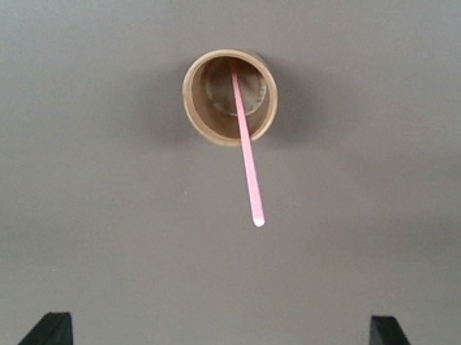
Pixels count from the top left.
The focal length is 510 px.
Robot, how far forward along the approach axis is the chopstick seen at (x=248, y=164) from your fingertips?
243mm
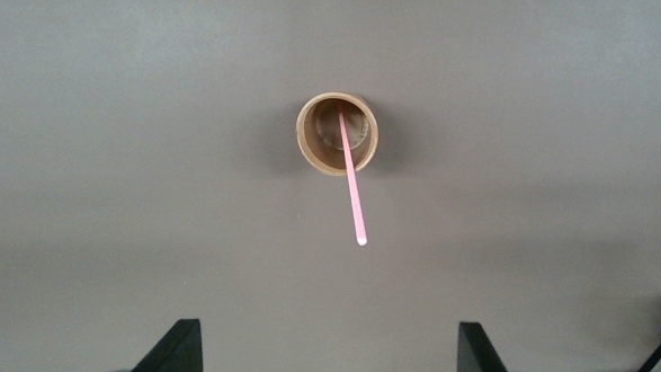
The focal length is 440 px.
Robot, how far forward along the approach axis is the tan-brown cup seen at (x=310, y=153) from your fingertips?
279mm
